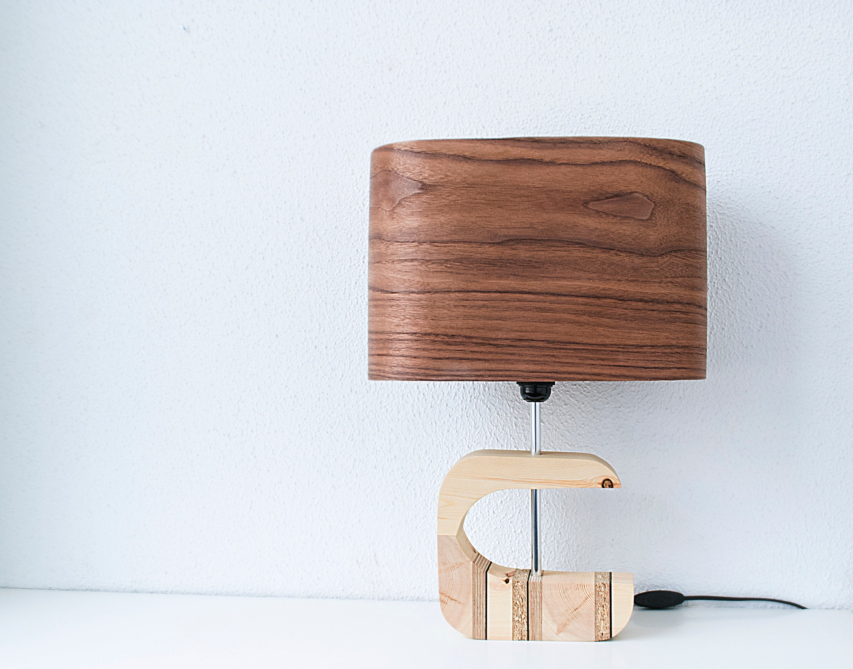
distance camera the table lamp
Answer in a sentence. -> It's 33.6 inches away.
From where this photo was taken, how far away is the light wood block? Tell me briefly. -> 36.6 inches from the camera.
What's the range from the camera to the black power cord? Tell me briefly. -> About 39.4 inches.
Depth reading at the point at (688, 70)? Answer in a sentence. -> It's about 40.7 inches away.
between the point at (596, 541) and the point at (456, 364) which is further from camera
Answer in a sentence. -> That would be the point at (596, 541).
Say the depth of the point at (126, 133). Answer in a sentence. -> I'd say 43.1 inches.
